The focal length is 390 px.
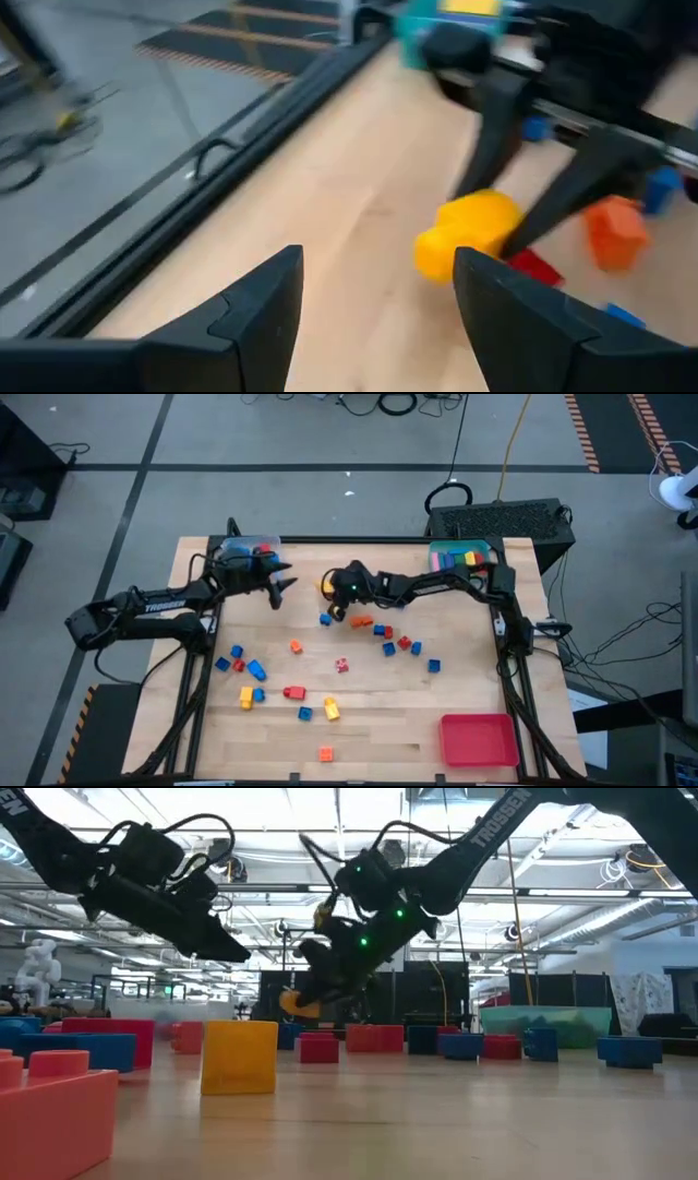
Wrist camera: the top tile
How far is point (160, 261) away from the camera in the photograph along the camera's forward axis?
275 mm

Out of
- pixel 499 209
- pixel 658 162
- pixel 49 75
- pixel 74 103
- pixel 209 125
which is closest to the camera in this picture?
pixel 658 162

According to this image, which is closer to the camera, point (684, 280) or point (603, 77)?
point (603, 77)

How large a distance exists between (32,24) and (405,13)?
2829mm

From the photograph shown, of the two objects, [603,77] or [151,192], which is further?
[151,192]

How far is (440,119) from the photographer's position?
0.416 m

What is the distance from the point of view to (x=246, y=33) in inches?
118.44

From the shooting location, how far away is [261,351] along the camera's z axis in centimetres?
6.9

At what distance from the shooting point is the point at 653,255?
0.892 feet

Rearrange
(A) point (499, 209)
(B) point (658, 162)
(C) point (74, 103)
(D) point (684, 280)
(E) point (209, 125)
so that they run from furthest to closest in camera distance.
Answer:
(C) point (74, 103)
(E) point (209, 125)
(D) point (684, 280)
(A) point (499, 209)
(B) point (658, 162)

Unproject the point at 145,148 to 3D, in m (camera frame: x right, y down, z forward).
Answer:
(-1.004, -0.231, 1.881)

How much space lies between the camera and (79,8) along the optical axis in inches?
139.77

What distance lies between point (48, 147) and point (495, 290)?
2.406 metres

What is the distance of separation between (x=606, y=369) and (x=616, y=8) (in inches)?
5.98

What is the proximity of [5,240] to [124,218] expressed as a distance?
43.5cm

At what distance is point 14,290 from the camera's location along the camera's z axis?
1.279 meters

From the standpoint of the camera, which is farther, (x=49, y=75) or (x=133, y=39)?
(x=133, y=39)

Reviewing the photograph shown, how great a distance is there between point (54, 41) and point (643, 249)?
153.34 inches

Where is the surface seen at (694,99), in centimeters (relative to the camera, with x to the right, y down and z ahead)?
(38.9, -10.9, 43.7)

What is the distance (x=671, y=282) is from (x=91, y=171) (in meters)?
2.069

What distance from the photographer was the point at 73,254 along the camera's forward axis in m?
1.393

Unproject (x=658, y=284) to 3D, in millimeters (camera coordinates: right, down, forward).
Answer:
(205, 59, 254)

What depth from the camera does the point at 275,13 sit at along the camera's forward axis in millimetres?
3395
